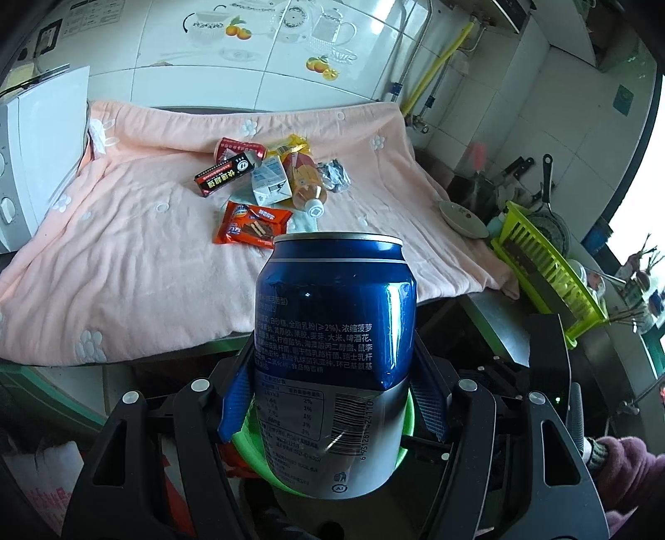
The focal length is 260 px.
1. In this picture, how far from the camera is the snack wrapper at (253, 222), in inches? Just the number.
14.5
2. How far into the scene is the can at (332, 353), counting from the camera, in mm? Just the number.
78
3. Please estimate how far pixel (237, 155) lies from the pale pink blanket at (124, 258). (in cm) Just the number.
27.9
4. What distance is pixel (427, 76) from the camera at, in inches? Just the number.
22.5
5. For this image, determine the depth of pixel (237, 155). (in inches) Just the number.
16.8
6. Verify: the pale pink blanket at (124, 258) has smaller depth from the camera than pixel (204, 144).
Yes
